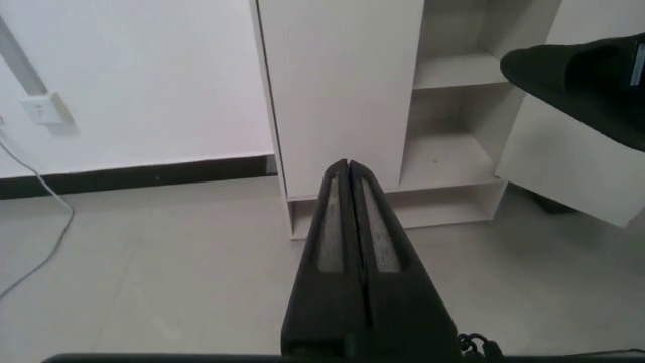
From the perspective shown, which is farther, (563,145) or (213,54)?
(213,54)

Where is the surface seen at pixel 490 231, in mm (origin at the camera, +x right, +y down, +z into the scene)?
(365, 95, 696)

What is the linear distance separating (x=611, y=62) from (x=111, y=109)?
2.676ft

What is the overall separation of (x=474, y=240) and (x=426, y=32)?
0.431m

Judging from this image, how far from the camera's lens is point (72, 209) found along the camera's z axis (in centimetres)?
78.6

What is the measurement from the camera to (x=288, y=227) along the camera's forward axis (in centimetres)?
67.1

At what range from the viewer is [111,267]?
0.664 meters

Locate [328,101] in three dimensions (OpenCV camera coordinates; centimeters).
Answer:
(1.5, -12.7, 49.4)

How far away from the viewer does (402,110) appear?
51.6 cm

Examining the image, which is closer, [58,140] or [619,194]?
[619,194]

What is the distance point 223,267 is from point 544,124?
2.042 feet

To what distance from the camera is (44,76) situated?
0.660 m

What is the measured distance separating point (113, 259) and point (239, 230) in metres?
0.258

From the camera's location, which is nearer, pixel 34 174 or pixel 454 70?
pixel 454 70

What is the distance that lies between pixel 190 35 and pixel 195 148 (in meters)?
0.256

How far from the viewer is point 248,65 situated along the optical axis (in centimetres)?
68.0

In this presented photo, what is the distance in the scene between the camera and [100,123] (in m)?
0.728

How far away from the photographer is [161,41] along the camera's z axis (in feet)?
2.100

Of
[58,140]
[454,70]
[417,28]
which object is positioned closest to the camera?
[417,28]

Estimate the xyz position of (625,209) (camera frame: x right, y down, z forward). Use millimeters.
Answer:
(498, 37, 526)

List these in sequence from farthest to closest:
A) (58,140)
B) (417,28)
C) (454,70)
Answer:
(58,140)
(454,70)
(417,28)

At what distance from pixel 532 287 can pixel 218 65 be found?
0.743m

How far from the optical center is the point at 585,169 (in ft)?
1.720
